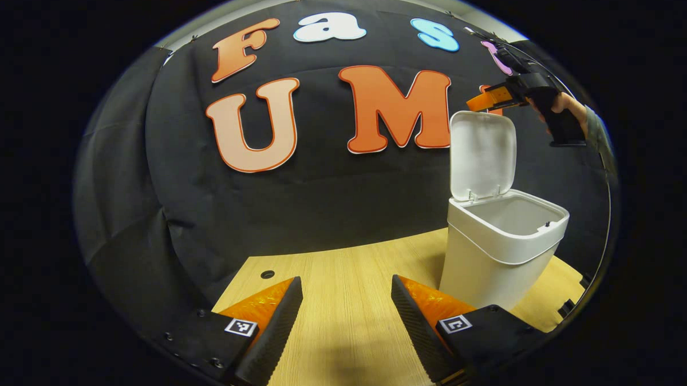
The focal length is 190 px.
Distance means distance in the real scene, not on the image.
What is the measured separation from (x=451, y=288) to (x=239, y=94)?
76.8 centimetres

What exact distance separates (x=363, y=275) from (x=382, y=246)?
0.180 meters

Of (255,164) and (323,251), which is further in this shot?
(323,251)

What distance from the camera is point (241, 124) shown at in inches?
17.16

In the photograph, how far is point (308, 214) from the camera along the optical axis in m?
0.581

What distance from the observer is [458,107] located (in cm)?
47.6

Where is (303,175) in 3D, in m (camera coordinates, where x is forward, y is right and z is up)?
(0.526, -0.116, 0.058)

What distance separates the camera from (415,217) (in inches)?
24.71

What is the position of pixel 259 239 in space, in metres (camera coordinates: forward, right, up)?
(0.599, -0.306, -0.189)

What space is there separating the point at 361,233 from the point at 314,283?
25.7 centimetres

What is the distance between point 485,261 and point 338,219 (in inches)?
18.63

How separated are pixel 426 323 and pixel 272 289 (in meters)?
0.105

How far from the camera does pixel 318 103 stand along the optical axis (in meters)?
0.447

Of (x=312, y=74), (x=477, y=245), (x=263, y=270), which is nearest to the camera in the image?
(x=477, y=245)

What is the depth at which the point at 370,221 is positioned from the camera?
0.615 m

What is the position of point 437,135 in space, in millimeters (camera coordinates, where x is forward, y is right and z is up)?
(513, 304, 217)

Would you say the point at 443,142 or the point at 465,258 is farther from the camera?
the point at 443,142

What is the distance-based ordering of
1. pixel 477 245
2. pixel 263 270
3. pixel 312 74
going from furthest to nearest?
pixel 263 270, pixel 312 74, pixel 477 245

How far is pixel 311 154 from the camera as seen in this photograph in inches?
19.84

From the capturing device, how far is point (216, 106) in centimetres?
39.5

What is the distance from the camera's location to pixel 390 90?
17.58 inches

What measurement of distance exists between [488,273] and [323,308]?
15.14 inches
